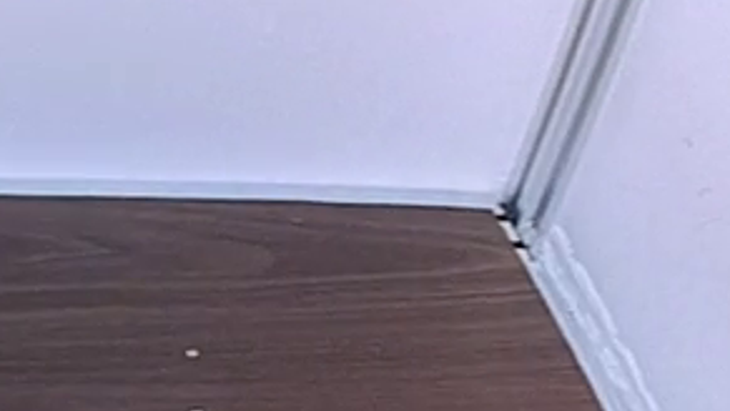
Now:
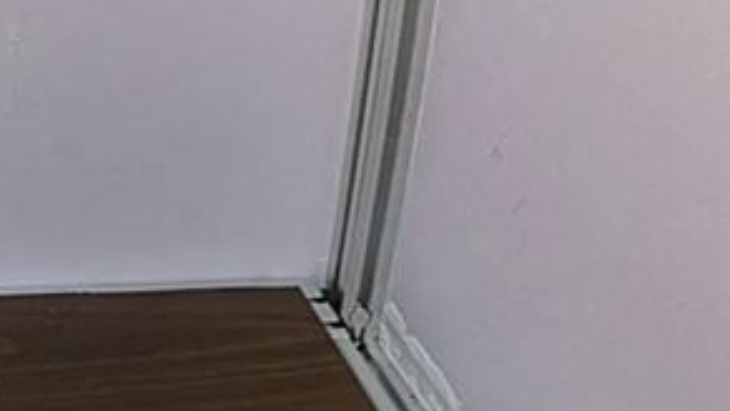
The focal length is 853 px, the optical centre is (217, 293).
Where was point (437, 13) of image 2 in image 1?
[650, 1]
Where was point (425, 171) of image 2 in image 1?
[616, 132]
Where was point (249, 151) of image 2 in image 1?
[470, 91]
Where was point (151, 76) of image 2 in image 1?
[402, 21]
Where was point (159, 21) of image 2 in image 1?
out of view
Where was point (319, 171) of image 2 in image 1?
[523, 113]
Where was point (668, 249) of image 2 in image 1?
out of view
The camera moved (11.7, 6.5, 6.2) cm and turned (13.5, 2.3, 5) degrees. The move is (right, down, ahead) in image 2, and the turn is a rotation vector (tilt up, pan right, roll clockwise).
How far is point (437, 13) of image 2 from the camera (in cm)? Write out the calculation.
Match in image 1: (650, 1)
Lens distortion: too large to triangulate
Estimated depth ~ 44.0 cm
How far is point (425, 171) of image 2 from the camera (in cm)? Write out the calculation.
Match in image 1: (616, 132)
Lens distortion: too large to triangulate
Estimated depth ~ 46.6 cm
